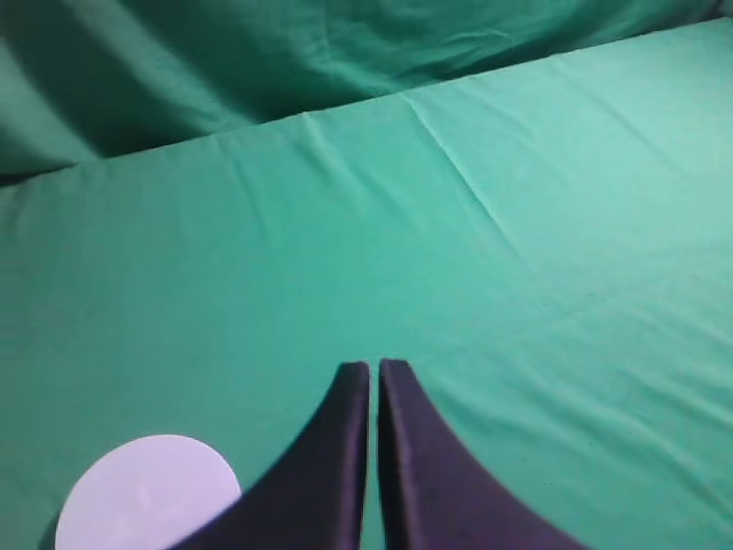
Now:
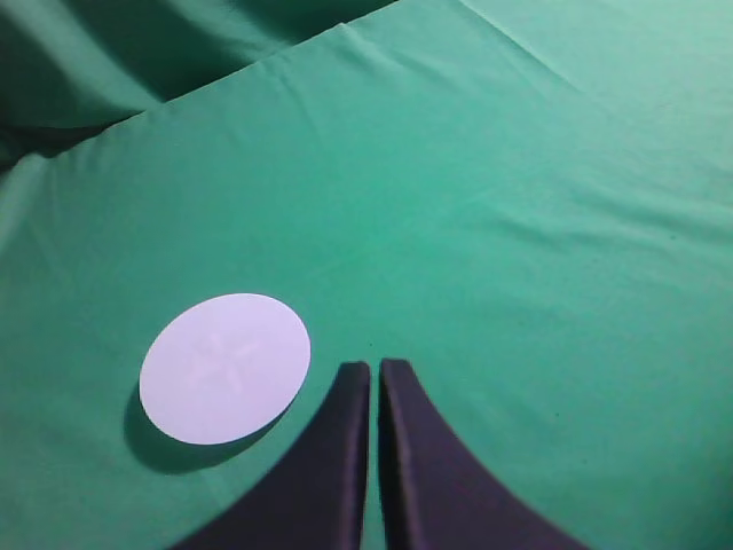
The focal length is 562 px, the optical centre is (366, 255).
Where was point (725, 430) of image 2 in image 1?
out of view
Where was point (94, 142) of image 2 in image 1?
[14, 194]
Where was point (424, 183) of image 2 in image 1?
[371, 331]
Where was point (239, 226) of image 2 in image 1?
[175, 342]
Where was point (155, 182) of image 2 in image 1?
[82, 263]
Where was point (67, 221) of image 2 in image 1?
out of view
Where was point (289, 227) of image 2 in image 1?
[229, 355]
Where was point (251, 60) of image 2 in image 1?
[206, 131]
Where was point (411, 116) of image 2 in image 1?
[365, 246]
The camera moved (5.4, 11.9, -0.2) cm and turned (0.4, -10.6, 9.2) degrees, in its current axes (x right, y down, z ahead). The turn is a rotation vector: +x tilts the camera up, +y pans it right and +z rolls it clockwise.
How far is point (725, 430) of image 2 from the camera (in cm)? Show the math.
Same point in image 1: out of view, so can't triangulate
Depth ≈ 29.4 cm
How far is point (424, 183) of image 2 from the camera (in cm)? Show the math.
Same point in image 1: (371, 331)
Lens distortion: small
Without the rotation = (371, 331) rotated by (-0.4, 10.6, -9.2) degrees = (489, 326)
Parallax in y = 326 − 183 = 143 px
Pixels from centre = 326 − 255 = 71 px
Depth = (focal length × move down − pixels from centre × move ahead) / parallax = (562 × 11.9 − 71 × (-0.2)) / 143 = (6687.8 − (-14.2)) / 143 = 6702 / 143 = 46.9 cm
